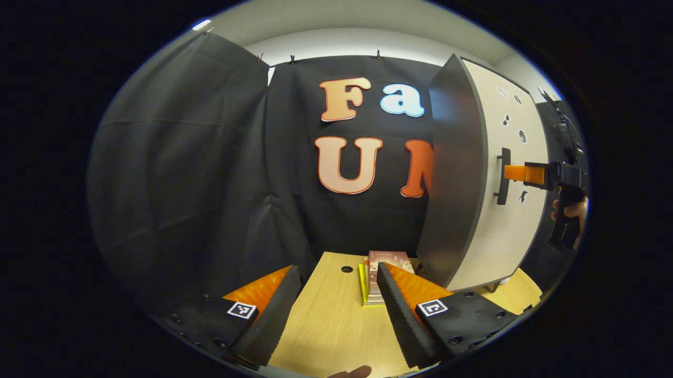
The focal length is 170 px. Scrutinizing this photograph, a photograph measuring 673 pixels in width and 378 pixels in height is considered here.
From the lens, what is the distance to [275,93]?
0.770m

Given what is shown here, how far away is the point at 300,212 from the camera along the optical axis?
0.923 m

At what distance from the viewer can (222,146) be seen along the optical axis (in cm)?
55.1

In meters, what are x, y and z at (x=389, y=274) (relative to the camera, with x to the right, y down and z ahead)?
(0.045, 0.080, 0.121)

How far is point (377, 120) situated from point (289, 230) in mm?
819

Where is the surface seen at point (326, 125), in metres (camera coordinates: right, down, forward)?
(-0.051, -0.386, 0.806)

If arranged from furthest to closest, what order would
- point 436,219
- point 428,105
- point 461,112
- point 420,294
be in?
point 428,105, point 436,219, point 461,112, point 420,294

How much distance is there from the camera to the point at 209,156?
19.63 inches

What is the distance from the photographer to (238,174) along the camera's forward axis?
65.9 cm

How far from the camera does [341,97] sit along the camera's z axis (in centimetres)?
77.2

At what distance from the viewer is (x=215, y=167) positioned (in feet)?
1.758

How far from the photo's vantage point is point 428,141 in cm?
71.4

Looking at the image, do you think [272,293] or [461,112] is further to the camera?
[461,112]

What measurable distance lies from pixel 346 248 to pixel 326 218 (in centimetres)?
22.8

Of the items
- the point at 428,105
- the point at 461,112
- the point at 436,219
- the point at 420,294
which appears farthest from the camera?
the point at 428,105

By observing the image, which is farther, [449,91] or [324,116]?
[324,116]

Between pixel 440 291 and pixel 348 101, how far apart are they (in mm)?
930

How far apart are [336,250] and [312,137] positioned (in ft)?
2.369

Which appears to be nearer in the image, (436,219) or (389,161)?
(436,219)

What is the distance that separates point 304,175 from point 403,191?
513 mm

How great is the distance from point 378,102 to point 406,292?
2.981ft

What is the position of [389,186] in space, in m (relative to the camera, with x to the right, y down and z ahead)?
(0.259, -0.024, 0.781)

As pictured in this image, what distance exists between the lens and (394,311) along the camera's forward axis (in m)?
0.081
